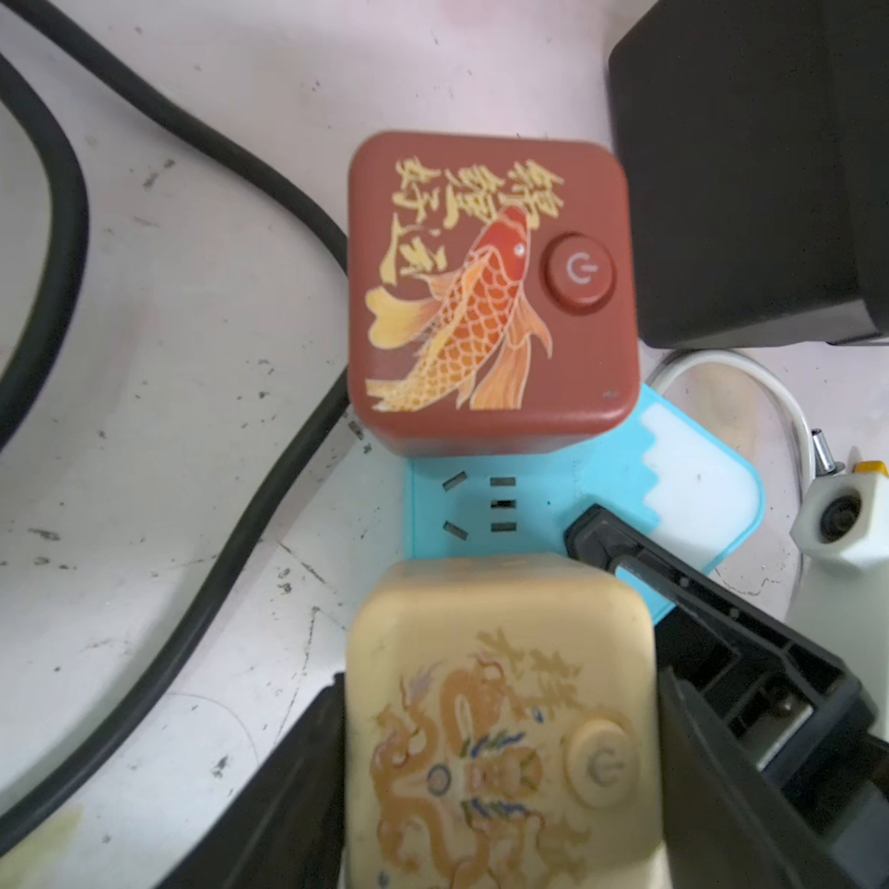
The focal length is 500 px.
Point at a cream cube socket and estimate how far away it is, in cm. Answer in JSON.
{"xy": [494, 677], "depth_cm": 8.7}
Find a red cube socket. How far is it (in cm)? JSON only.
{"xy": [486, 291], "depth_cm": 9.6}
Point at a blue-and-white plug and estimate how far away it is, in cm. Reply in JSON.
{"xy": [570, 478], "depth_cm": 15.4}
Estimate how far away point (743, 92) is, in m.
0.184
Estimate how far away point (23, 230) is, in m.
0.124
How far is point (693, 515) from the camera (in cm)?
15.9
